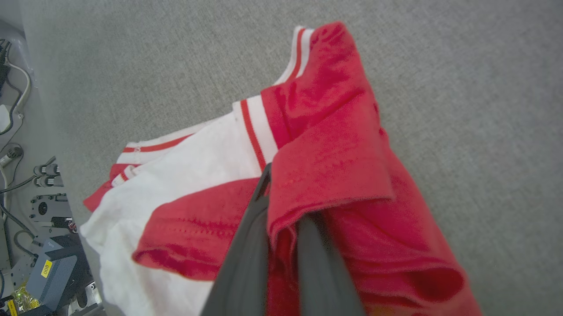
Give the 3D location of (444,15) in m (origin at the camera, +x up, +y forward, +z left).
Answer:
(0.082, 0.120, -0.097)

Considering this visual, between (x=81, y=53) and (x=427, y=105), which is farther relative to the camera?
(x=81, y=53)

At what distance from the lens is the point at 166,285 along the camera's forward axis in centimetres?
11.5

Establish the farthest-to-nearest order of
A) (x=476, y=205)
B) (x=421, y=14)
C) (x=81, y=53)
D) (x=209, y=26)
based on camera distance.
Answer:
(x=81, y=53) → (x=209, y=26) → (x=421, y=14) → (x=476, y=205)

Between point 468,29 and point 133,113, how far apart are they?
218mm

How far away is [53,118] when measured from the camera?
0.18 m

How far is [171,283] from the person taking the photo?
11.6 centimetres

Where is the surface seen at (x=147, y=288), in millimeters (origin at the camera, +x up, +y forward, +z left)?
(-71, 111, 71)

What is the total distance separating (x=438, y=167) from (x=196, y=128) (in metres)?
0.14

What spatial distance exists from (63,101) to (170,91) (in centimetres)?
11.4

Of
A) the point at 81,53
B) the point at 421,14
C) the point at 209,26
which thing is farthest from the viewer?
the point at 81,53

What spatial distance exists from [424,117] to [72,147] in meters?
0.25

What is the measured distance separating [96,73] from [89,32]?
0.138ft

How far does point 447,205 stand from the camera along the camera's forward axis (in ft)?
0.34

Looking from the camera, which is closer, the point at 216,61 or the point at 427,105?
the point at 427,105

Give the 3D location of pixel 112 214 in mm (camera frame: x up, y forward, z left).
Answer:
(-37, 130, 103)

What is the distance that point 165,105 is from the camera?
0.14 m

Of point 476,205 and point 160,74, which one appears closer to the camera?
point 476,205

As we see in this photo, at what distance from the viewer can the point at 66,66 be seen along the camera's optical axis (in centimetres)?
17.7

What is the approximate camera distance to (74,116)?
6.62 inches

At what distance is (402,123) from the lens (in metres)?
0.11

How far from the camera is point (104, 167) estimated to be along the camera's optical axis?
15.2cm

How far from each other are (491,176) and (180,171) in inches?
6.43
